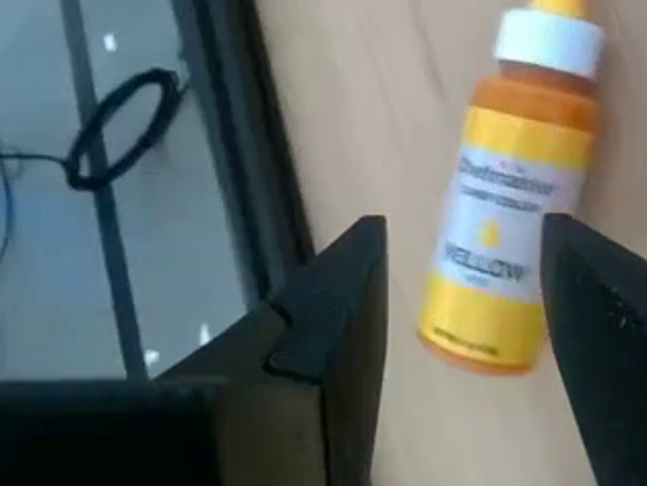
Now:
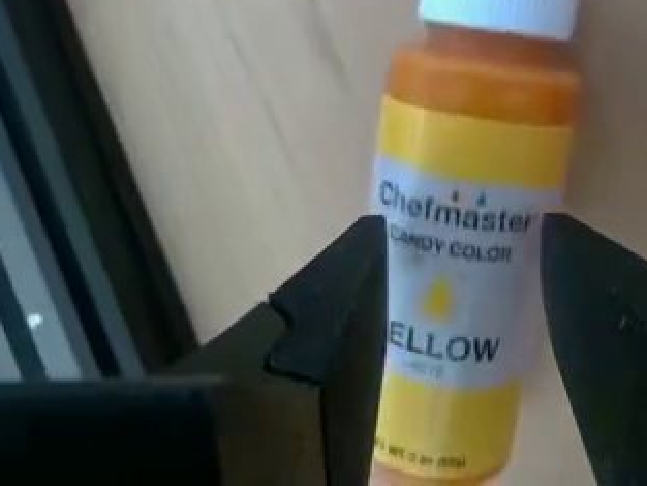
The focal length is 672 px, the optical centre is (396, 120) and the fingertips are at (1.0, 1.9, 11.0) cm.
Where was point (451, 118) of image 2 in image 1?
[508, 118]
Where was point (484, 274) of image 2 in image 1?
[520, 219]
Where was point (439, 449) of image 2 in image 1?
[481, 339]
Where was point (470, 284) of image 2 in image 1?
[510, 225]
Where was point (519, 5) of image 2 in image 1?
[559, 52]
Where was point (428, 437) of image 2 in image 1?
[474, 329]
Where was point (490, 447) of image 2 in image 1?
[518, 345]
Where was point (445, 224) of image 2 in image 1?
[495, 183]
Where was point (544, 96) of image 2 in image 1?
[574, 110]
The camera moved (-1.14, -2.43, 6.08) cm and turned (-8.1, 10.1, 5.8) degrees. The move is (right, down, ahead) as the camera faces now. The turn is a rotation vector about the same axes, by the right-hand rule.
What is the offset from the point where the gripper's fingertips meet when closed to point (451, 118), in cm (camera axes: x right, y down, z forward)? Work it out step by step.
Match in image 1: (508, 118)
Lens distortion: small
Corrected for the turn = (508, 118) rotated by (8.1, -10.1, -5.8) degrees = (384, 18)
Disparity in y = 18 - 118 = -100 px
Pixels from centre = 18 - 120 = -102 px
Depth = (focal length * move down - pixels from centre * move ahead) / disparity = (672 * (-2.43) - (-102) * 6.08) / (-100) = (-1632.96 - (-620.16)) / (-100) = -1012.8 / (-100) = 10.1 cm
Right of the camera = (x - centre x) * depth / focal length = (451 - 396) * 10.1 / 672 = 0.8 cm
Down from the camera = (y - centre y) * depth / focal length = (118 - 120) * 10.1 / 672 = 0.0 cm
From the fingertips = (right, down, depth) - fingertips = (0.8, 0.0, 10.1) - (1.0, 1.9, 11.0) = (-0.2, -1.9, -0.9) cm
Between the fingers? no
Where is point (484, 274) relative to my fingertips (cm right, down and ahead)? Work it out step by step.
Match in image 1: (520, 219)
Lens distortion: small
Corrected for the turn = (520, 219) rotated by (8.1, -10.1, -5.8) degrees = (404, 116)
Disparity in y = 116 - 274 = -158 px
Pixels from centre = 116 - 120 = -4 px
Depth = (focal length * move down - pixels from centre * move ahead) / disparity = (672 * (-2.43) - (-4) * 6.08) / (-158) = (-1632.96 - (-24.32)) / (-158) = -1608.64 / (-158) = 10.2 cm
Right of the camera = (x - centre x) * depth / focal length = (484 - 396) * 10.2 / 672 = 1.3 cm
Down from the camera = (y - centre y) * depth / focal length = (274 - 120) * 10.2 / 672 = 2.3 cm
From the fingertips = (right, down, depth) - fingertips = (1.3, 2.3, 10.2) - (1.0, 1.9, 11.0) = (0.3, 0.4, -0.8) cm
Between the fingers? yes
